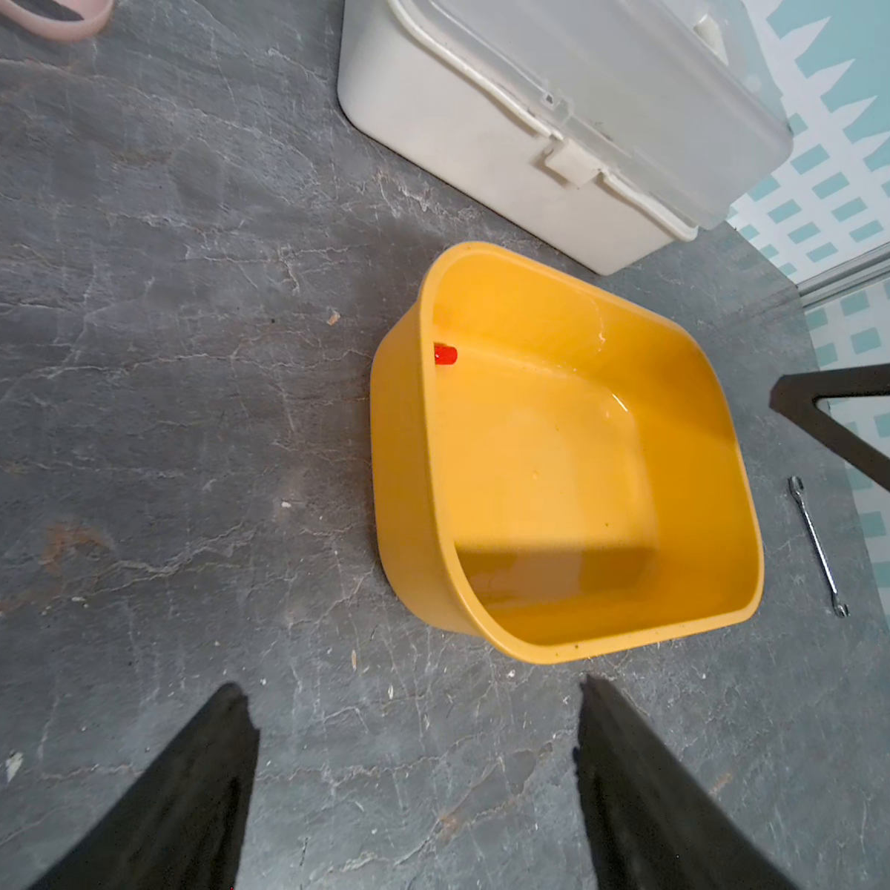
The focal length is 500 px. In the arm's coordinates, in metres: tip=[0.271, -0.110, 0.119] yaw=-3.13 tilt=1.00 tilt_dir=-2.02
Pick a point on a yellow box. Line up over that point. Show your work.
Yellow box: pixel (565, 514)
Where the gripper would land: (237, 683)
Gap right in the image ≈ 0.184 m
Gap up in the image ≈ 0.079 m
Image right, in the arm's axes = (cos(yaw), sin(yaw)) = (cos(-3.13), sin(-3.13)) = (-1.000, -0.012)
Image up, in the arm's axes = (-sin(yaw), cos(yaw)) = (0.012, -1.000)
Move = gap right × image right + gap up × image up = 0.184 × (-1.000, -0.012) + 0.079 × (0.012, -1.000) = (-0.183, -0.081) m
Target = tip + move = (0.271, -0.110) + (-0.183, -0.081) = (0.088, -0.191) m
Distance to move = √((-0.183)² + (-0.081)²) = 0.200 m
Lined up before the move (within 0.02 m)? 0.200 ≥ 0.02, so no
